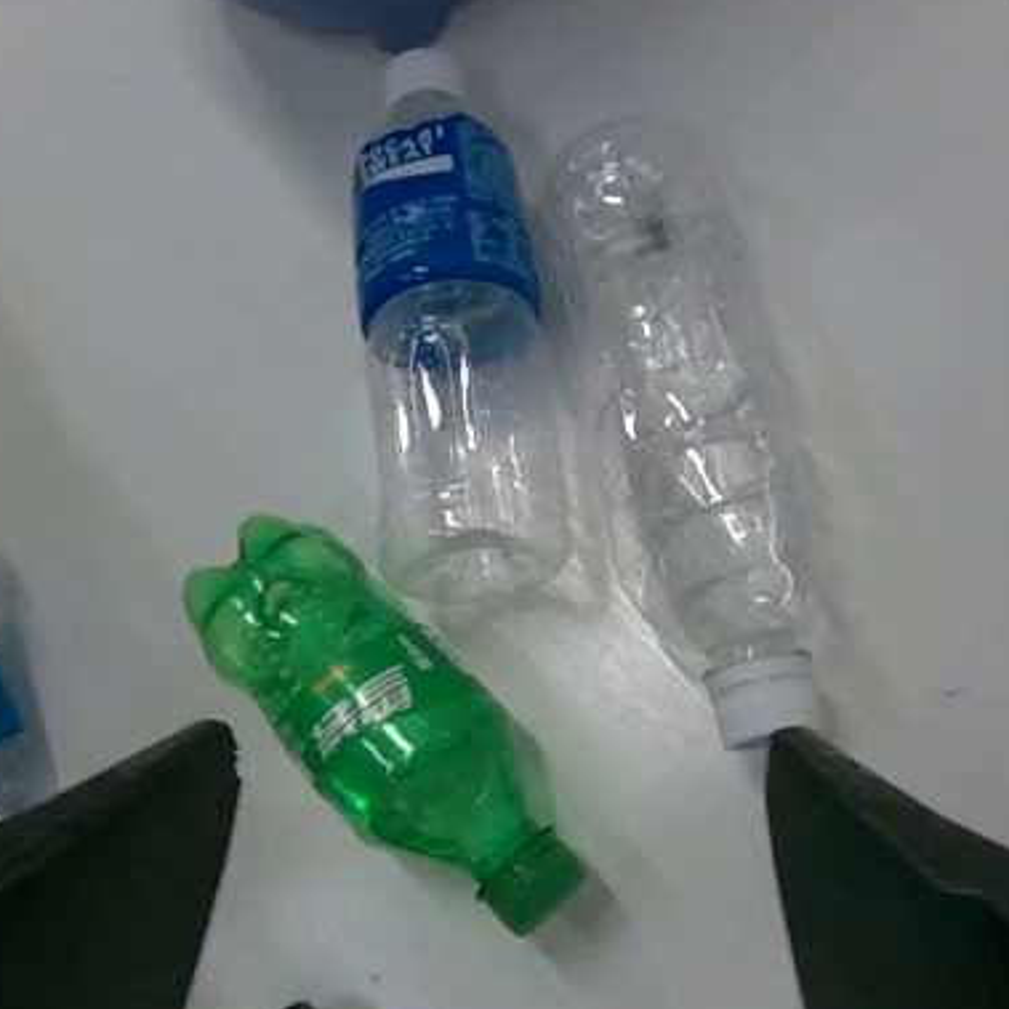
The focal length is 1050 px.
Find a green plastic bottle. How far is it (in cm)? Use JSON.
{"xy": [398, 736], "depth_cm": 31.2}
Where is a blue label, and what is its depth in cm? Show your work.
Position in the image: (440, 216)
Edges: (358, 228), (522, 211)
Size in pixels = sqrt((522 - 358)**2 + (228 - 211)**2) = 165 px
Actual size ~ 5.8 cm
Depth = focal length * actual size / size in pixels = 1050 * 5.8 / 165 = 36.9 cm
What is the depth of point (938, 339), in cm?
35.7
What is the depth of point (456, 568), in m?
0.35
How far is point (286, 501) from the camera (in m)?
0.41
